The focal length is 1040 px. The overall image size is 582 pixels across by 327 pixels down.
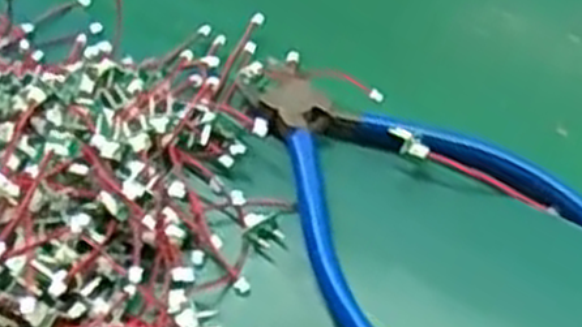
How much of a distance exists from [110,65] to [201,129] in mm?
52

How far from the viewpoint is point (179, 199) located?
1.239ft

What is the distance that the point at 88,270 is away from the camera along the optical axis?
354mm

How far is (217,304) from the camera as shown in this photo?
0.363 meters

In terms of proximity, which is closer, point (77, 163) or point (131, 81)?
point (77, 163)

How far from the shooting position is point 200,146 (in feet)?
1.307

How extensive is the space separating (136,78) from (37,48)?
0.199 ft

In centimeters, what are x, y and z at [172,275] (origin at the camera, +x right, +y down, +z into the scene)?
(-4.2, 4.0, 36.6)

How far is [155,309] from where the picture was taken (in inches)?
14.19

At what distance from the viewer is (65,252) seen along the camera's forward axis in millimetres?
348

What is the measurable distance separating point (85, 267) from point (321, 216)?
8.5 centimetres

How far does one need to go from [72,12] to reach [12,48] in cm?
3.6

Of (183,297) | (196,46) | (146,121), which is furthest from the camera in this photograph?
(196,46)

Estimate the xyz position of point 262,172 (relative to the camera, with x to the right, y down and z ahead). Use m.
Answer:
(-0.011, 0.004, 0.402)

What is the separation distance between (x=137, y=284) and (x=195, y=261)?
0.97 inches

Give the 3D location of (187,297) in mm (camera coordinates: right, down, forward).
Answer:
(-36, 47, 359)

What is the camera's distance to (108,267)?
35.9 cm

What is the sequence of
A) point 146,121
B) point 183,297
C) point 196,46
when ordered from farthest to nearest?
point 196,46 > point 146,121 > point 183,297

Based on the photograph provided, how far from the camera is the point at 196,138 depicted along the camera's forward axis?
15.74 inches

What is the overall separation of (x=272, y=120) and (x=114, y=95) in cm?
6.4

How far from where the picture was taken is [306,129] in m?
0.397
